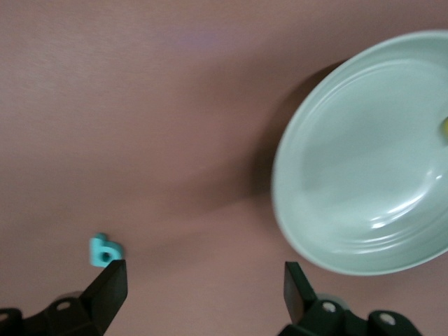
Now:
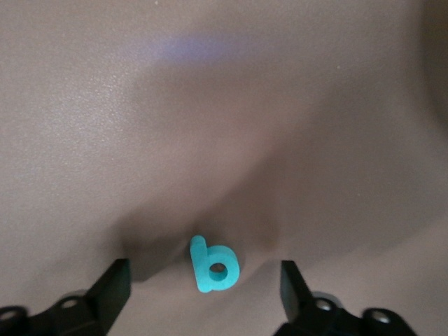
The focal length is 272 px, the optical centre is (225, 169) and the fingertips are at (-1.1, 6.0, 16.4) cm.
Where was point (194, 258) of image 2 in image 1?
[93, 246]
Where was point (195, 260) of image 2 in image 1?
[93, 248]
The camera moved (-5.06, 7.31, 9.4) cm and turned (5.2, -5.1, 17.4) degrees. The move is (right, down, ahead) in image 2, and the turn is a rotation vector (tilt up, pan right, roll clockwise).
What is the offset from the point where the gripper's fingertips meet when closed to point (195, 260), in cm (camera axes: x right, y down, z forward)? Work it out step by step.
In image 1: (93, 248)
Lens distortion: small
Without the rotation = (93, 248) rotated by (-5.2, 5.1, -17.4) degrees = (150, 305)
Parallax in x = 150 - 195 = -45 px
Pixels from centre = 150 - 225 = -75 px
Depth = (focal length · move right - pixels from centre · move ahead) / parallax = (272 · (-5.06) - (-75) · 9.4) / (-45) = (-1376.32 - (-705)) / (-45) = -671.32 / (-45) = 14.9 cm
Right of the camera = (x - centre x) · depth / focal length = (195 - 225) · 14.9 / 272 = -1.6 cm
Down from the camera = (y - centre y) · depth / focal length = (260 - 169) · 14.9 / 272 = 5.0 cm
Offset = (right, down, depth) - fingertips = (-1.6, 5.0, 14.9) - (-1.1, 6.0, 16.4) = (-0.5, -1.0, -1.5) cm
Would the fingertips close on that exact spot? maybe
